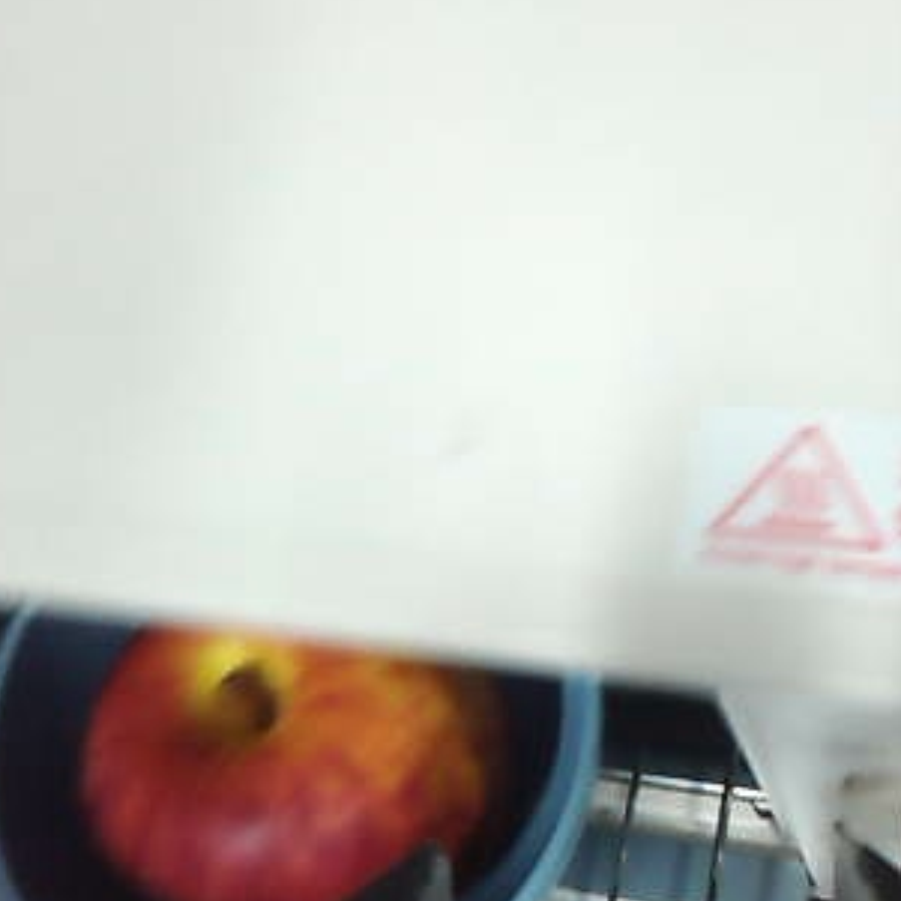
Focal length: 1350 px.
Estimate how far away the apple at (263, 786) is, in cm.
24.9
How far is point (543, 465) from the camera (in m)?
0.167
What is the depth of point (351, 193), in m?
0.185
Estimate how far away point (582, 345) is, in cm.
17.1
